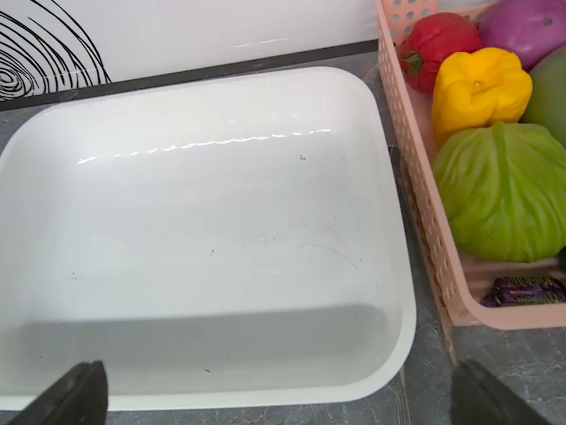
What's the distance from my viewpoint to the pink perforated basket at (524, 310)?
around 20.6 cm
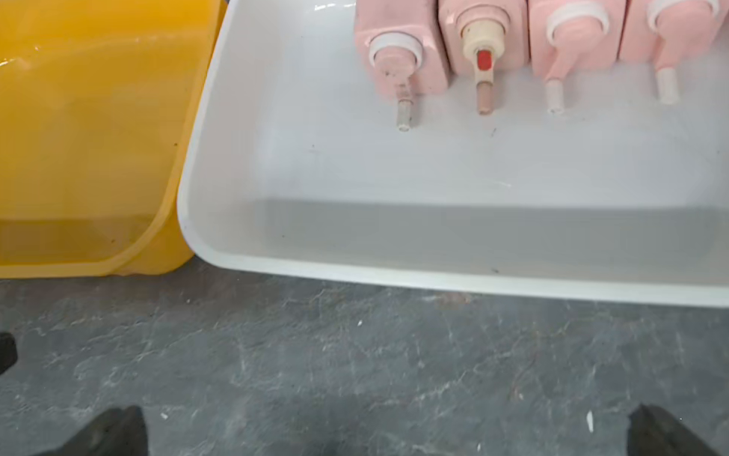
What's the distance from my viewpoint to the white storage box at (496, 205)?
around 33.1 cm
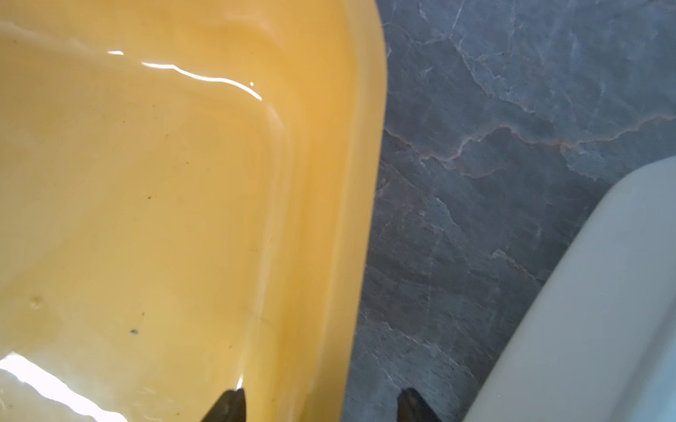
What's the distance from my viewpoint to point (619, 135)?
around 17.7 cm
